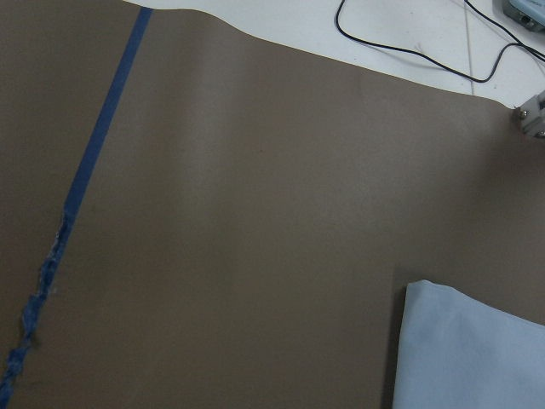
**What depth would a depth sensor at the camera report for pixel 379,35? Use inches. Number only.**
22.0

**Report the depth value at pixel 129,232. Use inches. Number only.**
10.7

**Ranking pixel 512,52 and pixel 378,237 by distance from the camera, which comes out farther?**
pixel 512,52

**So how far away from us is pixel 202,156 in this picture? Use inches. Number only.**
12.0

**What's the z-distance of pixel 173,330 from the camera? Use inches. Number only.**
10.0

